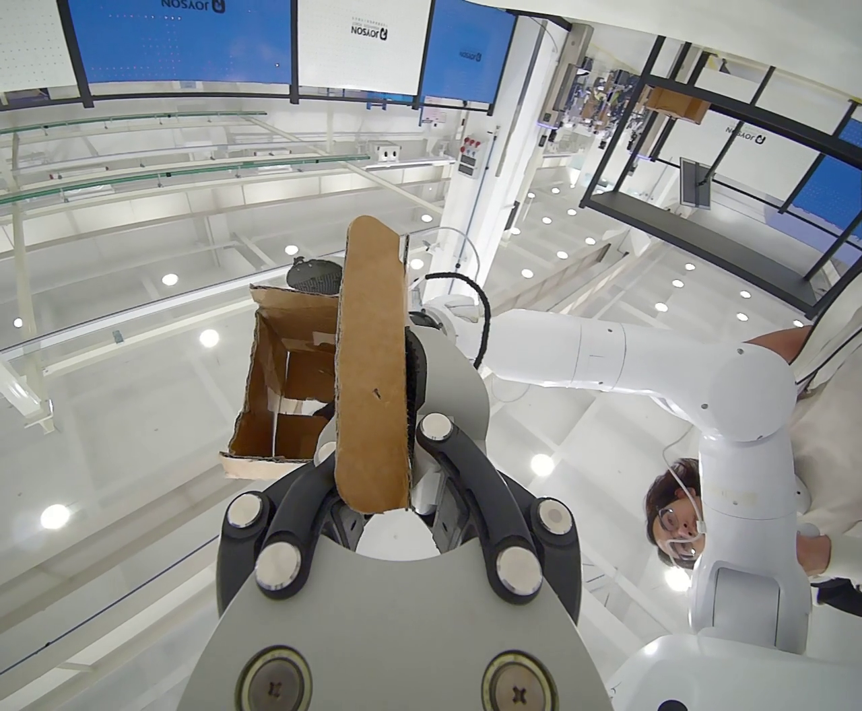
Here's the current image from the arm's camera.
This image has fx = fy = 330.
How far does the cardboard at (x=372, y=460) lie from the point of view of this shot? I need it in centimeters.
8.1 cm
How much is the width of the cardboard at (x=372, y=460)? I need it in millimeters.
19 mm
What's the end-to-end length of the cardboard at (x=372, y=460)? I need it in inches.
3.4 in
